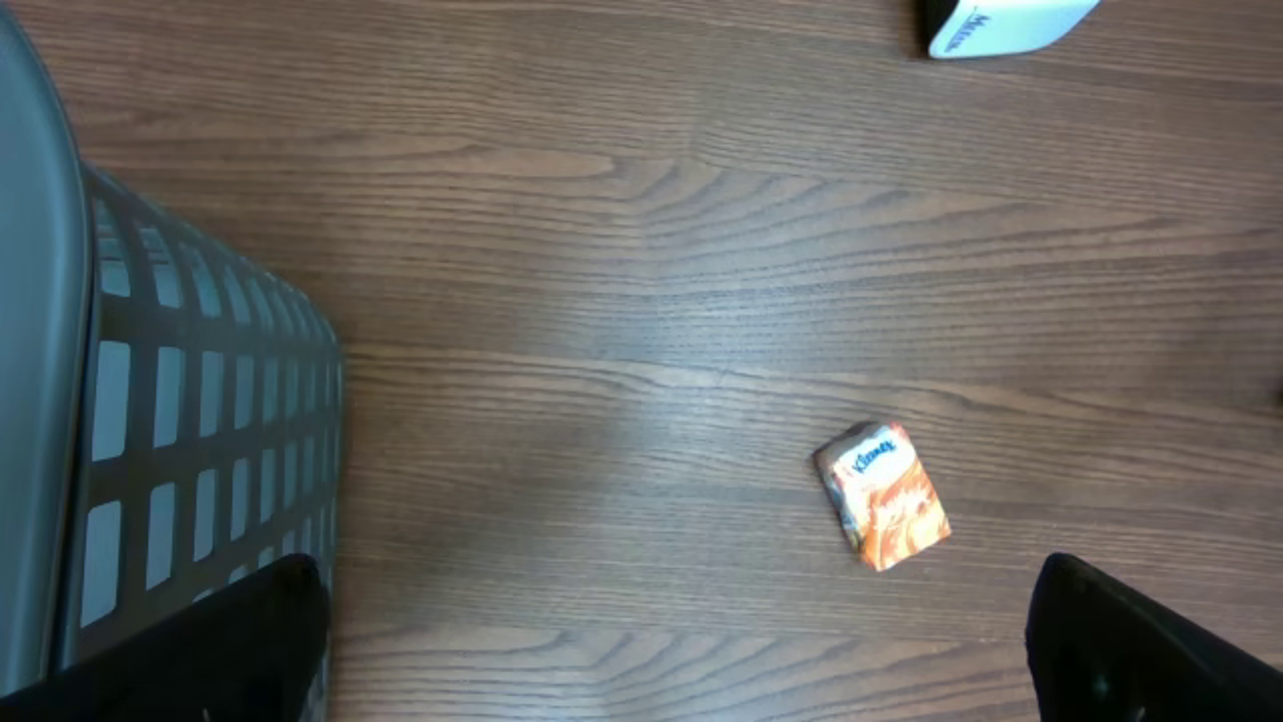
1. The orange packet at 879,488 — how long is it?
A) 117mm
B) 171mm
C) 79mm
D) 54mm
C
2. Can I get the width of the orange packet at 879,488?
A) 56mm
B) 121mm
A
3. What's the distance from my viewpoint to the orange packet at 879,488?
A) 375mm
B) 660mm
A
